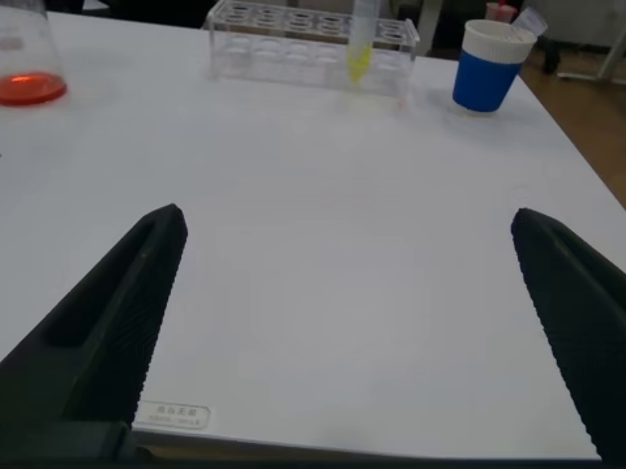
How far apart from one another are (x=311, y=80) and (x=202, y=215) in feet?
0.898

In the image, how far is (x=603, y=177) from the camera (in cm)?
184.4

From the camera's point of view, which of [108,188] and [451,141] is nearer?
[108,188]

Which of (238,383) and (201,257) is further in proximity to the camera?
(201,257)

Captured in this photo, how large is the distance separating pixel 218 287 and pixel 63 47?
0.462m

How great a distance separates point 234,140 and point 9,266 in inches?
8.60

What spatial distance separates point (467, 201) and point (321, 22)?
11.11 inches

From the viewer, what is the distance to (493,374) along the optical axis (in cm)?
25.4

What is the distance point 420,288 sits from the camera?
299 millimetres

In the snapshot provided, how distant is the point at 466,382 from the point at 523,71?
3019 mm

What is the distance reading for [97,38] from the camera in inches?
22.84

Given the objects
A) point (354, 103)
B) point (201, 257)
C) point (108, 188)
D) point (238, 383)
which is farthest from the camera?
point (354, 103)

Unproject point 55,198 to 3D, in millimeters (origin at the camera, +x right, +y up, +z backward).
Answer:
(-203, 28, -333)

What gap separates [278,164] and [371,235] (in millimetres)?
118

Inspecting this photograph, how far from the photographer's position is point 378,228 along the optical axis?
0.343m

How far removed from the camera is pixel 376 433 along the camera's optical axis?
0.221 m

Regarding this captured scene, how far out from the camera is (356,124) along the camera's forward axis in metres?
0.464

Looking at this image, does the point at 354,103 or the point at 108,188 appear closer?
the point at 108,188

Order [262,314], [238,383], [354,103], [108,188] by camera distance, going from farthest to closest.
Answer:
[354,103]
[108,188]
[262,314]
[238,383]

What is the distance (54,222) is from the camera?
1.029 ft

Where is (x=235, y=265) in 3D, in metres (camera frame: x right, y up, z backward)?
(-0.054, -0.022, -0.299)

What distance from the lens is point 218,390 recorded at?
230 mm

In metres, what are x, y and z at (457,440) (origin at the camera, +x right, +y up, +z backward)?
(0.077, -0.110, -0.222)
